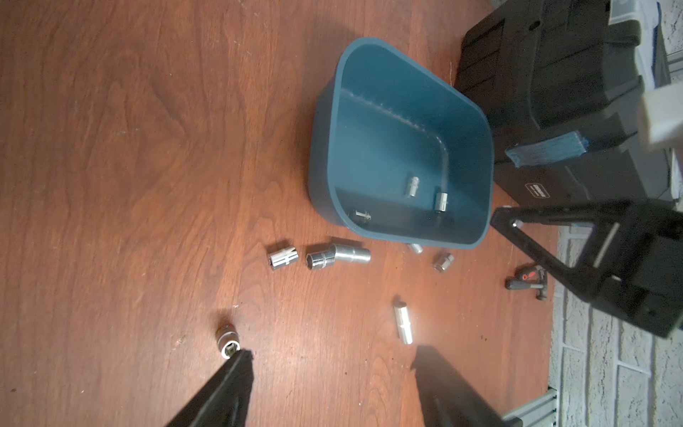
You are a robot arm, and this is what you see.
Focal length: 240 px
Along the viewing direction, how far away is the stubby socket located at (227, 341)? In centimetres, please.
18.5 centimetres
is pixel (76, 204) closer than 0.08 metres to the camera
no
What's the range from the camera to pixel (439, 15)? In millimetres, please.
362 millimetres
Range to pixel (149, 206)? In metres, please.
0.181 metres
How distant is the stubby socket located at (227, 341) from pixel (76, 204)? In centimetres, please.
13.6 centimetres
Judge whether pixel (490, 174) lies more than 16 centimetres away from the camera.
yes
